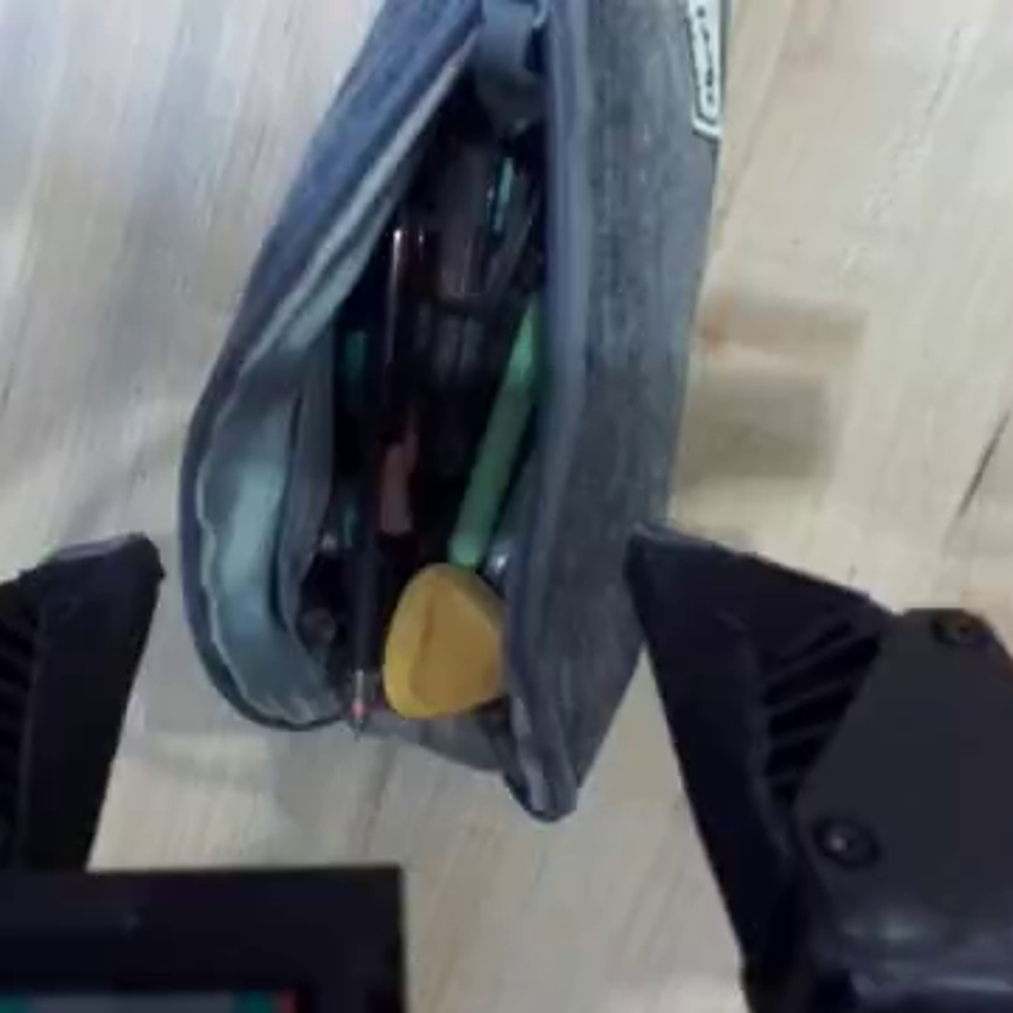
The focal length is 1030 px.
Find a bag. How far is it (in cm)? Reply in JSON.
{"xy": [600, 336], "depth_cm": 20.1}
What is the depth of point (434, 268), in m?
0.251
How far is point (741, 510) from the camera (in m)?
0.293
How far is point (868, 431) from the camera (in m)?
0.286
